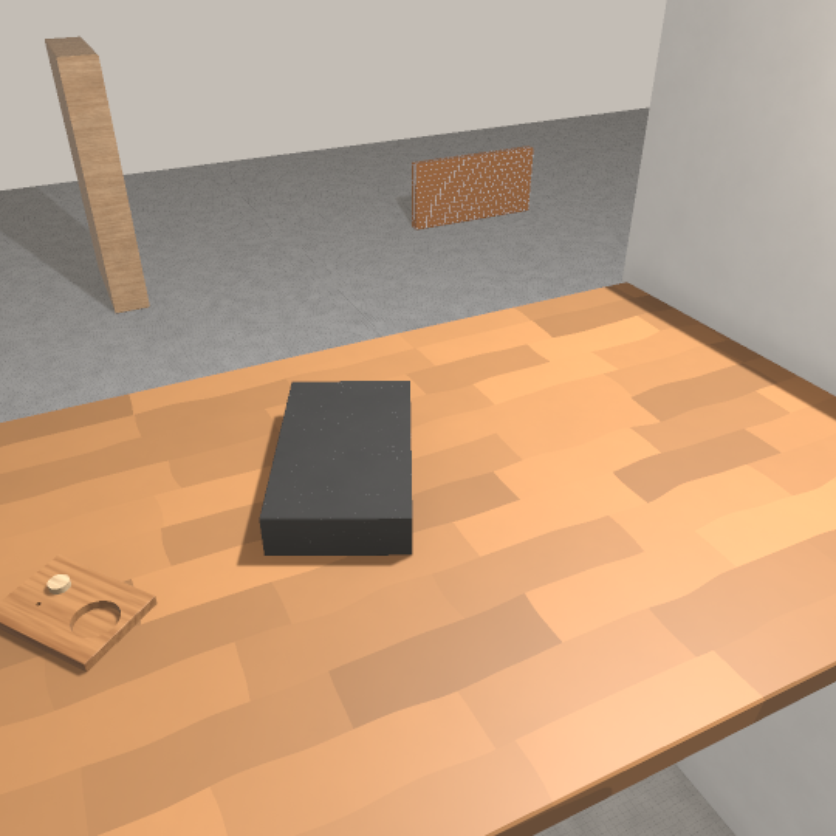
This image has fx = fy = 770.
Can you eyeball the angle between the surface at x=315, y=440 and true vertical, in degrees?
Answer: 90
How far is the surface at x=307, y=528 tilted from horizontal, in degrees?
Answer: 90
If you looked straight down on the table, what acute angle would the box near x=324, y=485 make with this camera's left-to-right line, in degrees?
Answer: 89
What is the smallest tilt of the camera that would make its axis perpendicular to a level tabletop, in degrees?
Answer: 57
